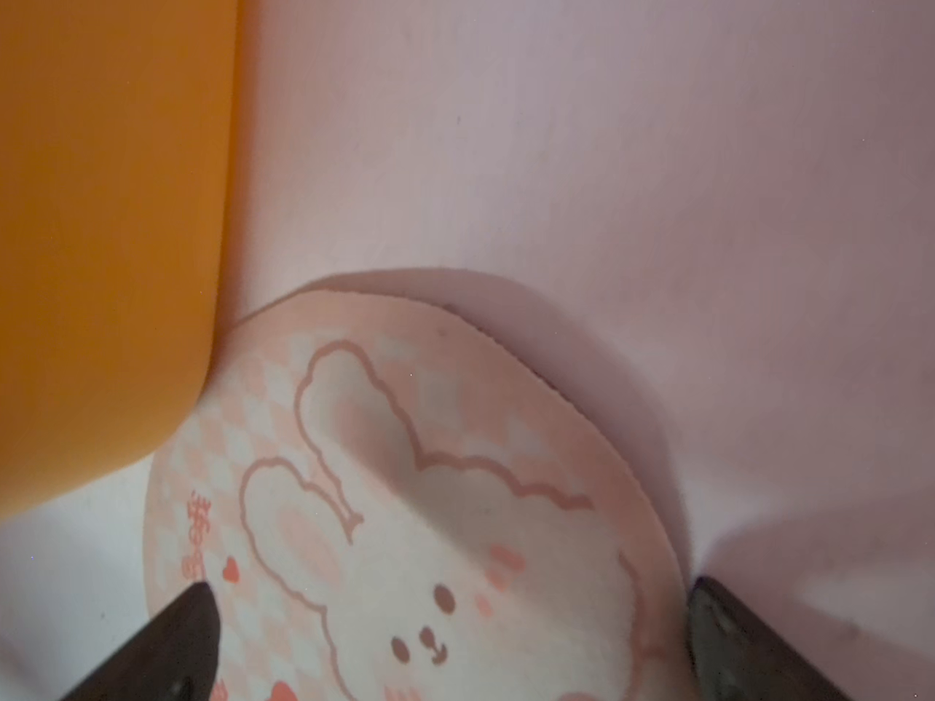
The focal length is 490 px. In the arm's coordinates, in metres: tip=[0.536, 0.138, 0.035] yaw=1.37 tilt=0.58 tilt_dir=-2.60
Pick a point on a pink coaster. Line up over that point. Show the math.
Pink coaster: pixel (418, 529)
Spot straight below the gripper: (489, 576)
Error right in the picture ≈ -0.018 m
Error up in the picture ≈ 0.007 m
Picture right, in the arm's axes = (cos(yaw), sin(yaw)) = (cos(1.37), sin(1.37)) = (0.199, 0.980)
Picture up, in the arm's axes = (-sin(yaw), cos(yaw)) = (-0.980, 0.199)
Move = error right * picture right + error up * picture up = -0.018 * (0.199, 0.980) + 0.007 * (-0.980, 0.199) = (-0.010, -0.016) m
New position = tip + move = (0.536, 0.138) + (-0.010, -0.016) = (0.526, 0.122) m
Length of the move = sqrt((-0.010)^2 + (-0.016)^2) = 0.019 m
Lined up to begin with (within 0.02 m)? 0.019 < 0.02, so yes
